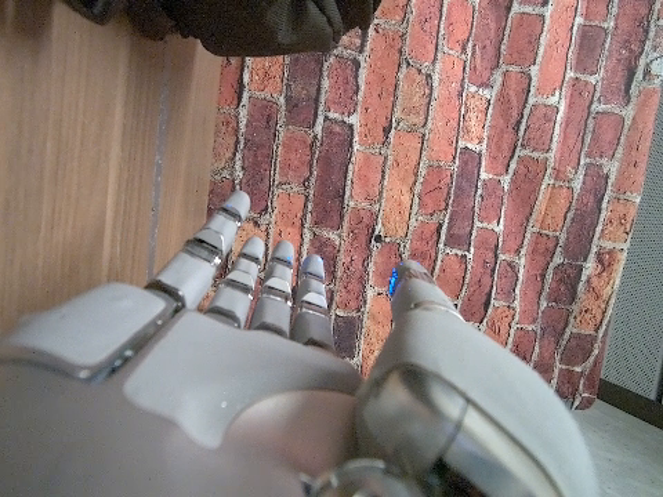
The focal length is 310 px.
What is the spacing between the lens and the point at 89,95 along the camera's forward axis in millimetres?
160

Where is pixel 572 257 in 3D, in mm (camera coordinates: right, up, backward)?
(509, -20, -718)

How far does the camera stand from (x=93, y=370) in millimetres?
52

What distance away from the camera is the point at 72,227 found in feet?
0.508

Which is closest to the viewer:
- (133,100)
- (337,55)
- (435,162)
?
(133,100)

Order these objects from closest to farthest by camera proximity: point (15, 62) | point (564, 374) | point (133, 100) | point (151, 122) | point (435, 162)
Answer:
point (15, 62) → point (133, 100) → point (151, 122) → point (435, 162) → point (564, 374)

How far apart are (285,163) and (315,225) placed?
0.394 ft

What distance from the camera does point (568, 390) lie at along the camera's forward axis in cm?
78.1

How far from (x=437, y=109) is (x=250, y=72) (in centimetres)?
34.9

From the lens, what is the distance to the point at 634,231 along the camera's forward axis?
1.288 meters

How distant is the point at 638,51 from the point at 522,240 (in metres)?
0.386

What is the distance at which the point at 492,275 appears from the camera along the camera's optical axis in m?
0.688

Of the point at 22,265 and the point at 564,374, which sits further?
the point at 564,374

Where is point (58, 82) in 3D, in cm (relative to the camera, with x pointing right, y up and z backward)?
(-13.1, 7.4, -13.6)

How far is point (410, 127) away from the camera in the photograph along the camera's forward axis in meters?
0.604

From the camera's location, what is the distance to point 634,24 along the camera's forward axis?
0.669 m

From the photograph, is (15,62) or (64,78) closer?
(15,62)

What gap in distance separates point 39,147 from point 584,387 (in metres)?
1.038

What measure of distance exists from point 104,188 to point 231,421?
0.193 meters

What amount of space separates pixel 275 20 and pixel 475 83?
21.80 inches

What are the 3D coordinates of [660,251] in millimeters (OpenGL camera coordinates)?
(1153, -15, -1223)

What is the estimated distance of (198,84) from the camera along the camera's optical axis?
1.272 ft

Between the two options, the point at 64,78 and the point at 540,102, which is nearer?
the point at 64,78
